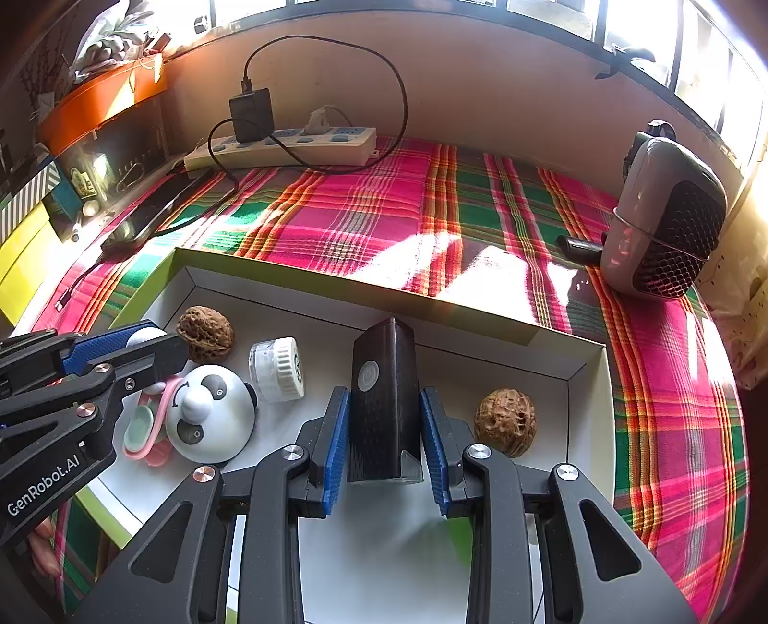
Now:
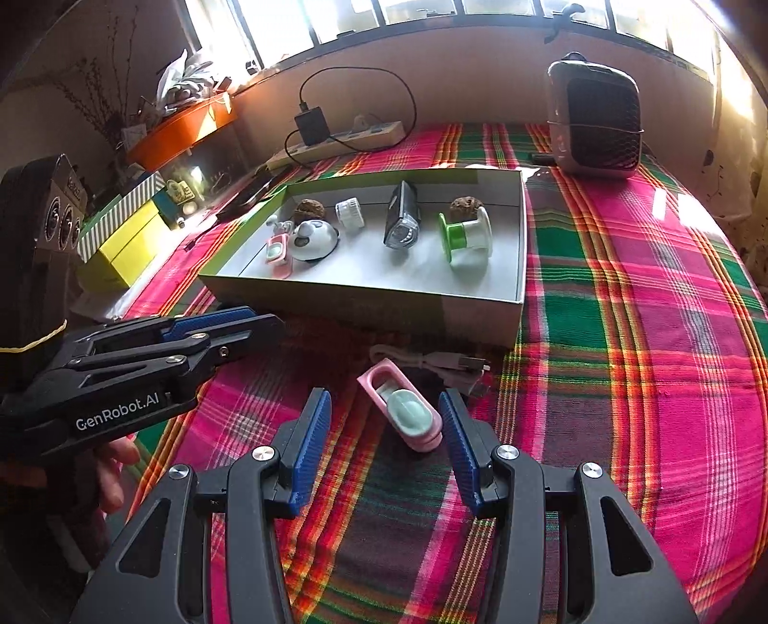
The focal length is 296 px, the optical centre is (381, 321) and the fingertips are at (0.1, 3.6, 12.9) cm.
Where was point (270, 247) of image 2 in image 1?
[134, 416]
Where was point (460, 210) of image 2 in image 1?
[504, 440]
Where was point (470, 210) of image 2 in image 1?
[523, 441]
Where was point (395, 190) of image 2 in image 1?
[372, 334]
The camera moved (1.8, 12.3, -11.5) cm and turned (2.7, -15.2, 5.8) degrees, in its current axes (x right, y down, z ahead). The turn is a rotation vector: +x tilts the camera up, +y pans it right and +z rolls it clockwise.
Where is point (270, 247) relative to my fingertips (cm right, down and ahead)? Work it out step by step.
In image 1: (134, 416)
Lens distortion: too large to triangulate
Depth by eye: about 22.7 cm
Right of the camera: about -9.3 cm
Down from the camera: about -6.2 cm
From the fingertips = (right, down, depth) - fingertips = (-9.3, -6.2, 22.7) - (0.1, 3.6, 12.9) = (-9.4, -9.8, 9.8) cm
Is that point where the fingertips would close? no
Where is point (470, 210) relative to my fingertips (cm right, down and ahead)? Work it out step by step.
In image 1: (523, 441)
Lens distortion: too large to triangulate
Depth by eye: about 19.4 cm
Right of the camera: about 6.3 cm
Down from the camera: about -8.0 cm
From the fingertips = (right, down, depth) - fingertips = (6.3, -8.0, 19.4) - (0.1, 3.6, 12.9) = (6.2, -11.6, 6.5) cm
Is that point where the fingertips would close? no
